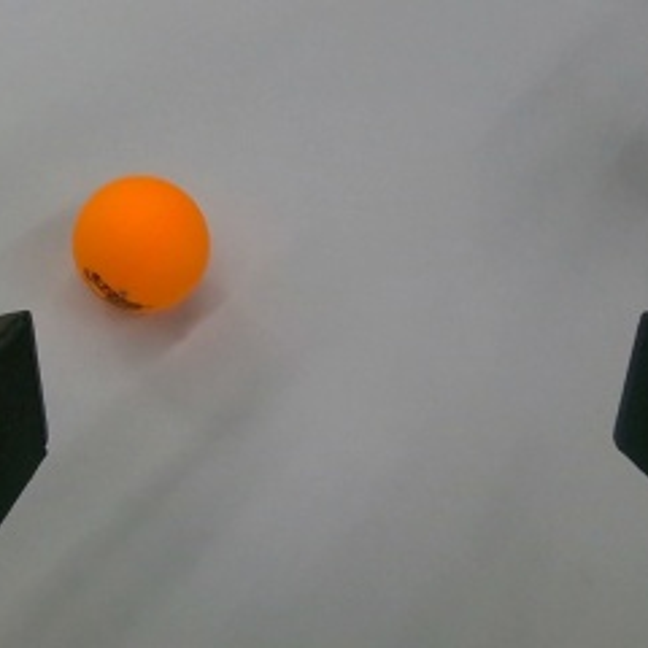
the orange ball at column 141, row 244 real width = 3.8 centimeters
